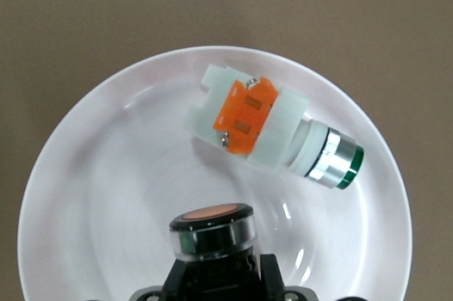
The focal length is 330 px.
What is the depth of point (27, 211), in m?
0.154
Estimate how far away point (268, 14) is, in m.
0.176
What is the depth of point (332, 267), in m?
0.170
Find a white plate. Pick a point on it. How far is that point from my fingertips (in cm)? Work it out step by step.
Where the fingertips would meet: pixel (227, 271), depth: about 16.4 cm
White plate: pixel (120, 168), depth: about 16.9 cm
Forward = object depth - fingertip depth = 16.9 - 16.4 = 0.5 cm
Right of the fingertips: about -5.5 cm
Down from the fingertips: about -5.1 cm
Distance = sqrt(forward^2 + right^2 + down^2) = sqrt(0.5^2 + (-5.5)^2 + (-5.1)^2) = 7.5 cm
